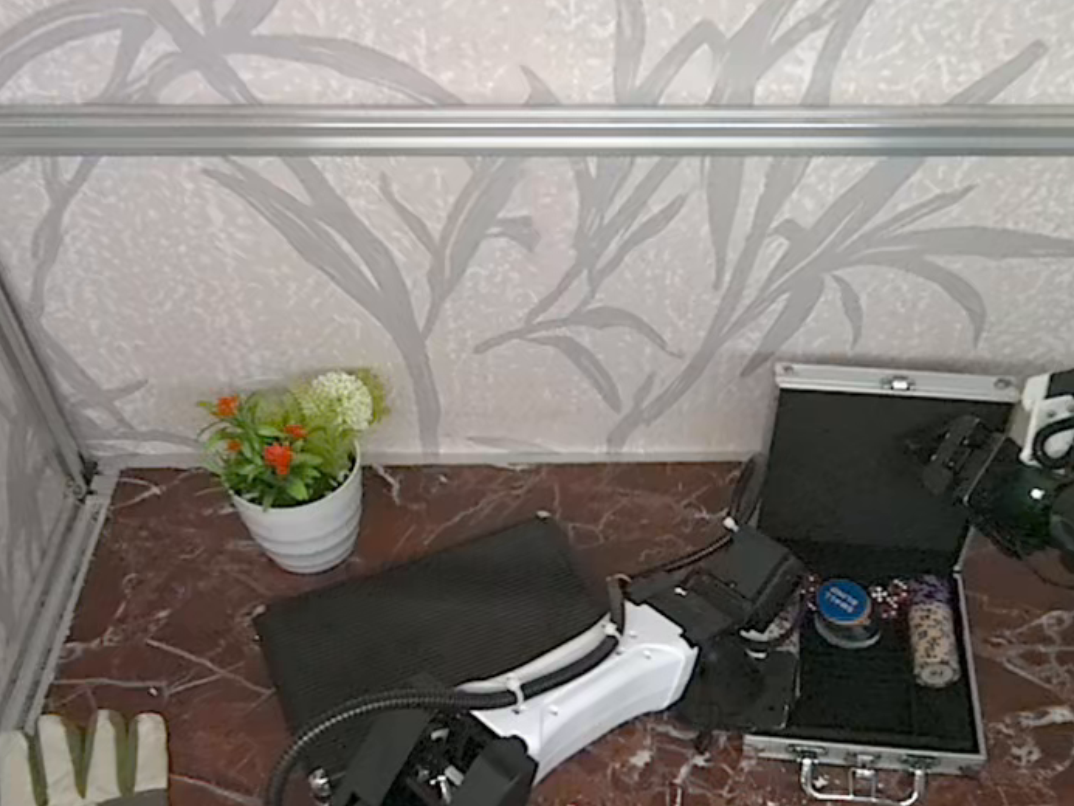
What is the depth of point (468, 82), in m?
0.952
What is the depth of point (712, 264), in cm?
109.1
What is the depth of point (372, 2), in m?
0.899
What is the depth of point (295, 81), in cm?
94.7
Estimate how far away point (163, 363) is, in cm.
117.2
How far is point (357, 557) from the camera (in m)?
1.152
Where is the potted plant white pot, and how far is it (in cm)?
(289, 456), 102.3 cm
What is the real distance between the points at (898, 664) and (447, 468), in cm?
50.9
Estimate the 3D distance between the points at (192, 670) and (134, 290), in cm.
37.1
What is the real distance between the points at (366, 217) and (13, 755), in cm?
57.1
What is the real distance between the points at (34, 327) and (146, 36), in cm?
33.1
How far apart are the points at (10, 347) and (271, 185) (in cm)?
31.5
